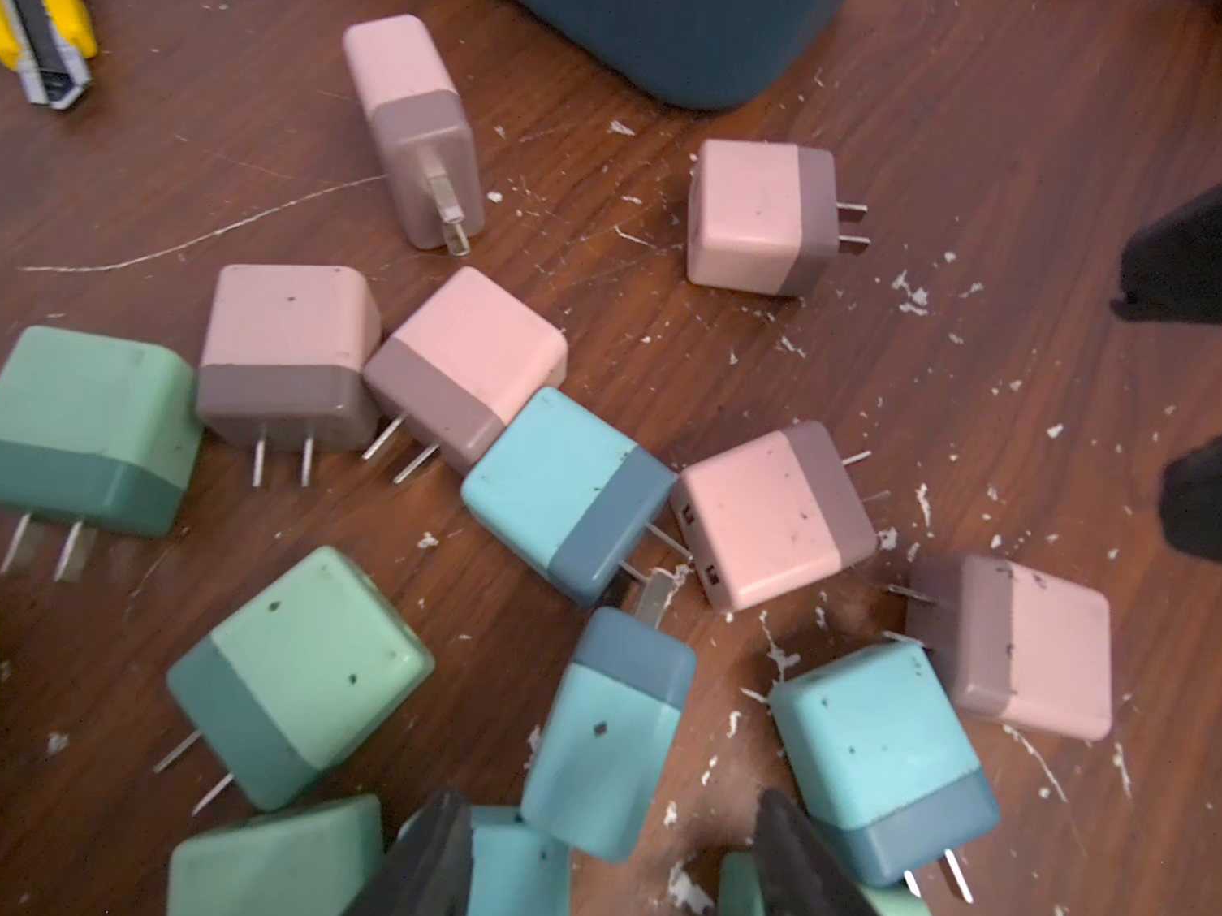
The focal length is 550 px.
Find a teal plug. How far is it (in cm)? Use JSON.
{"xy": [599, 759], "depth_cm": 11.7}
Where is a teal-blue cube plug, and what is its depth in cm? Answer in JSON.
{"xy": [887, 766], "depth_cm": 13.7}
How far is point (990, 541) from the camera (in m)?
0.185
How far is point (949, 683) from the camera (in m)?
0.149
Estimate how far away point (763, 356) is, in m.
0.194
